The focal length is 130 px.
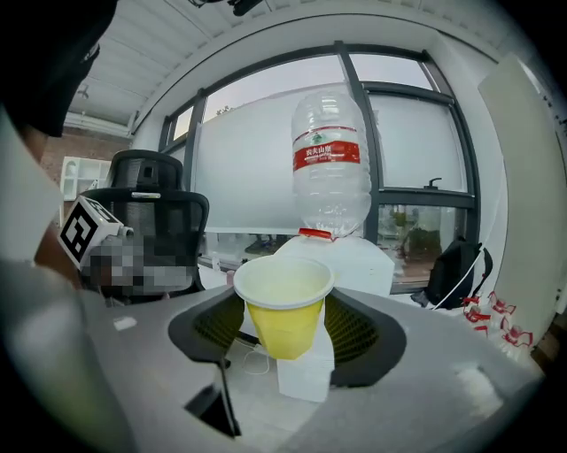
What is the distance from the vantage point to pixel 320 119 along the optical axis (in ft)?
0.95

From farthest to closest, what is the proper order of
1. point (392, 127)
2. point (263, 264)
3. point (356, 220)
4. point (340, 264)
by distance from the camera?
point (392, 127), point (356, 220), point (340, 264), point (263, 264)

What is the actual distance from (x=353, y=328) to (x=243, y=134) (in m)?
1.33

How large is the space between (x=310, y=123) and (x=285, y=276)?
37.3cm

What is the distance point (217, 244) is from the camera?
50.42 inches

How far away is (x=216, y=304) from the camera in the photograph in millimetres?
70

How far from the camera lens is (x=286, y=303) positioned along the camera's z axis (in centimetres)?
7.2

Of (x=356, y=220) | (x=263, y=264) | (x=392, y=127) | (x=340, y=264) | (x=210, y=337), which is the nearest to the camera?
(x=210, y=337)

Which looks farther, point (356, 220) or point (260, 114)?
point (260, 114)

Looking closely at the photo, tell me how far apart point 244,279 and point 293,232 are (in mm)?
855

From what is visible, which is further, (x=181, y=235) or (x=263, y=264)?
(x=181, y=235)

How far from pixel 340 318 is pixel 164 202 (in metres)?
0.54

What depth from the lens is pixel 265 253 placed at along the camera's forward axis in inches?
44.42

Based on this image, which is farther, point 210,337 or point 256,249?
point 256,249

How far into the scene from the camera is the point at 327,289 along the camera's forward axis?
0.08 meters

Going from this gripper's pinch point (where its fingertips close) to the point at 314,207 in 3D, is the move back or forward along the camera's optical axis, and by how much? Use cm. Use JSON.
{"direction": "forward", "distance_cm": 22.5}

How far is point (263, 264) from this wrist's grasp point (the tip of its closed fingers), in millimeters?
26

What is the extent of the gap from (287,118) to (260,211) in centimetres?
76.1

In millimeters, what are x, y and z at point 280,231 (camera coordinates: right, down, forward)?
(-31, 48, 984)

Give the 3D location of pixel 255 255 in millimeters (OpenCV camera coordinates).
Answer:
(-258, 271, 1163)

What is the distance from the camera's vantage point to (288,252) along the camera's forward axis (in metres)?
0.34

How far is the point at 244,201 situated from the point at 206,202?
0.55 m

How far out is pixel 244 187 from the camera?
1049mm

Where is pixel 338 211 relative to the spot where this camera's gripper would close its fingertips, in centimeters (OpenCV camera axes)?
(13.9, -8.7, 20.5)

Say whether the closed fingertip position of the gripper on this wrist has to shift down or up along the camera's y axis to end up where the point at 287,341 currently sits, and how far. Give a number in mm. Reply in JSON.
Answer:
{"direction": "down", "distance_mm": 47}

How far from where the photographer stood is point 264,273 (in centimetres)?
11.6

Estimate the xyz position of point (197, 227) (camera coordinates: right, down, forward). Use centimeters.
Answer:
(-37.7, 1.3, 51.9)
